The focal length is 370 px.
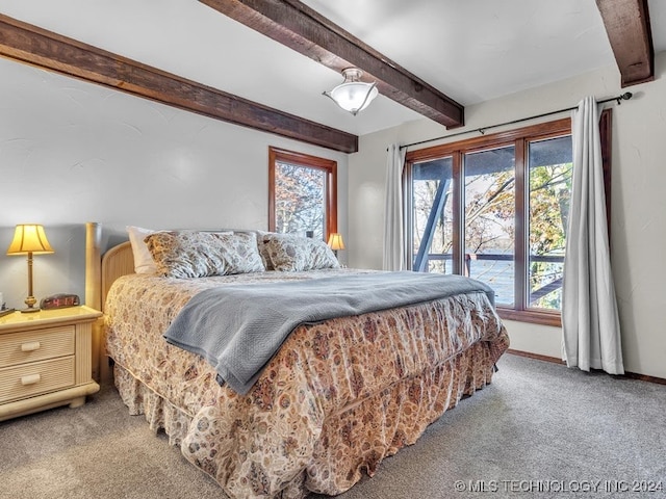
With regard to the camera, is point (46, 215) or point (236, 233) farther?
point (236, 233)

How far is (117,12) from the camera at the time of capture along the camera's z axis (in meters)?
2.20

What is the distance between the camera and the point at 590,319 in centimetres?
291

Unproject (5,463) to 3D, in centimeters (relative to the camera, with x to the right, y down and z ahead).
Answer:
(-148, 97, 170)

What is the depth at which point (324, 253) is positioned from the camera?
351 cm

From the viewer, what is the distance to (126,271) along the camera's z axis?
2861 millimetres

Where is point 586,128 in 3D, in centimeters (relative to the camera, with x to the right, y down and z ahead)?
(198, -95, 293)

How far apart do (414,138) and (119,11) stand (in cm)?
294

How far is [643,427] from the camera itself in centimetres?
204

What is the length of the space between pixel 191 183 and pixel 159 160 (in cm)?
32

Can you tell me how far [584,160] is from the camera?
292 cm

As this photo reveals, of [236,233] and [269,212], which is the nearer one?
[236,233]

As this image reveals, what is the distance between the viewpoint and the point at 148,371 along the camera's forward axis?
1.99 metres

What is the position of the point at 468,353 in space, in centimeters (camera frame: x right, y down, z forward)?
(90, 69, 247)

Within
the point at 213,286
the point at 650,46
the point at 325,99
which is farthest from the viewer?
the point at 325,99

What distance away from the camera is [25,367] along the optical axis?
211 centimetres

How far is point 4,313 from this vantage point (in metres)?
2.21

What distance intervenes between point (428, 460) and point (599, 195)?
7.83ft

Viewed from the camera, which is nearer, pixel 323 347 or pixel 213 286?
pixel 323 347

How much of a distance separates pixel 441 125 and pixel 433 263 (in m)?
1.47

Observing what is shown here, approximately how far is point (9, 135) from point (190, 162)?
1.23 m

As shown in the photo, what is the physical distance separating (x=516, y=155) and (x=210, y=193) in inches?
113

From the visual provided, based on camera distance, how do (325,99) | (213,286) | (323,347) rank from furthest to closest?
(325,99), (213,286), (323,347)
